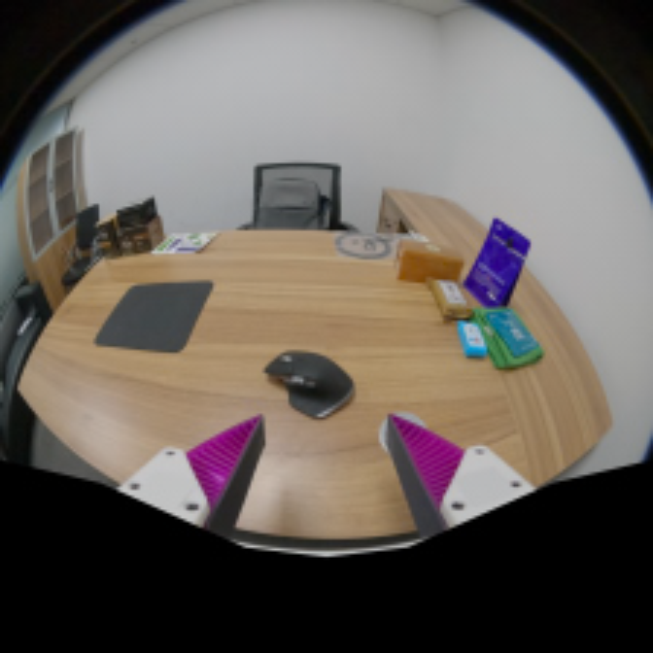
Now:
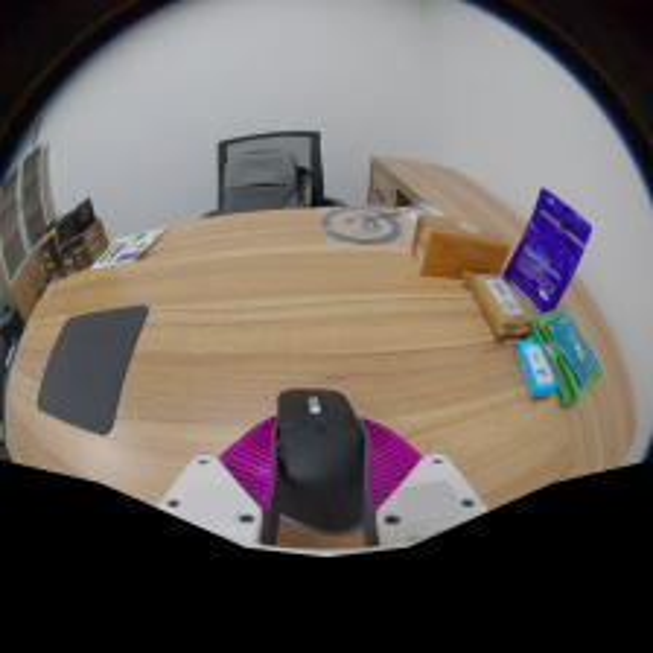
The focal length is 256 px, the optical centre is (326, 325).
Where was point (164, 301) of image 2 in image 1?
[225, 280]
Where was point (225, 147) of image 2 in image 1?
[261, 171]
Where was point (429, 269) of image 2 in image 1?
[403, 275]
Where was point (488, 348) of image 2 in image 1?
[436, 323]
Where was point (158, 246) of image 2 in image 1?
[214, 245]
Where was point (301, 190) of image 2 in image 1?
[322, 215]
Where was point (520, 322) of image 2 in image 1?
[462, 309]
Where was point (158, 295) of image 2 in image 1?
[220, 277]
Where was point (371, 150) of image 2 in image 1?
[383, 182]
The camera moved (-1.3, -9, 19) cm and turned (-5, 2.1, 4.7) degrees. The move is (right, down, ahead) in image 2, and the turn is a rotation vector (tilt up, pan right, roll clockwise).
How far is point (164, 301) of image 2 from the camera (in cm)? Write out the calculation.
In image 1: (225, 280)
Lens distortion: too large to triangulate
Depth by eye: about 31.9 cm
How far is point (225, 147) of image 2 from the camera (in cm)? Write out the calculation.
In image 1: (261, 171)
Lens distortion: too large to triangulate
Depth by eye: about 78.3 cm
